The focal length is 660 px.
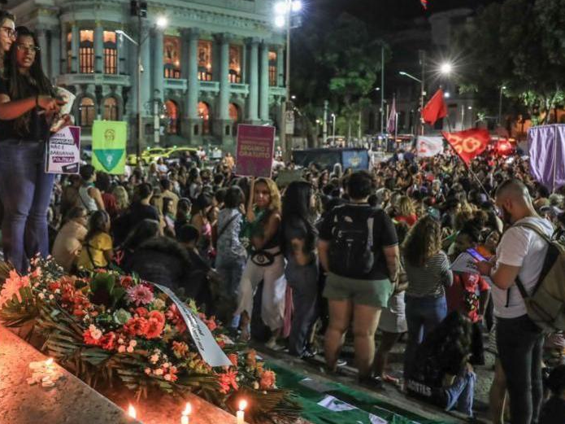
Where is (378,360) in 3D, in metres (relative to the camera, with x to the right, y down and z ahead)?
(0.95, 1.46, 6.52)

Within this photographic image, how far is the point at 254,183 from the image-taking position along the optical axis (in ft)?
24.1

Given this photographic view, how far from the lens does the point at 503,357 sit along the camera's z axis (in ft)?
16.9

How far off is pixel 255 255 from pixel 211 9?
56.4 metres

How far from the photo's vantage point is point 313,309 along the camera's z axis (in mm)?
6857

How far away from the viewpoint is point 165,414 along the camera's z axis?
283cm

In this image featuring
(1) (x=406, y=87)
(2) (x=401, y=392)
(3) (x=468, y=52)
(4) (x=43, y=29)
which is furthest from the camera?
(1) (x=406, y=87)

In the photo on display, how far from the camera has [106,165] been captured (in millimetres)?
12087

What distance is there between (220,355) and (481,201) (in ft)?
28.7

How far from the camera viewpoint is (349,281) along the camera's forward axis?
230 inches

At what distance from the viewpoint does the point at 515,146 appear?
3579cm

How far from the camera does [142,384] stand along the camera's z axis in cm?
295

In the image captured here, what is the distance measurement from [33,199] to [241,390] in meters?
2.59

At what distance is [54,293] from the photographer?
3.41 meters

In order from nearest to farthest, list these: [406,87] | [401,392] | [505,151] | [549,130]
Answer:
1. [401,392]
2. [549,130]
3. [505,151]
4. [406,87]

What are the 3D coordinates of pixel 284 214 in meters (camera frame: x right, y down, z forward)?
(0.02, 0.03, 6.80)

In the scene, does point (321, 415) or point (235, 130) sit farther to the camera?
point (235, 130)

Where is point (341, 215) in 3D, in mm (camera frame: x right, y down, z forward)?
(526, 29, 5842)

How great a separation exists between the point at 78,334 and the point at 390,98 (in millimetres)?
75529

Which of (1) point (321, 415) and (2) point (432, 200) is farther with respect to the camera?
(2) point (432, 200)

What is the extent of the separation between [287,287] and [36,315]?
164 inches

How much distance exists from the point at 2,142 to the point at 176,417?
2.84 metres

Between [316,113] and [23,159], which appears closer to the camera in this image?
[23,159]
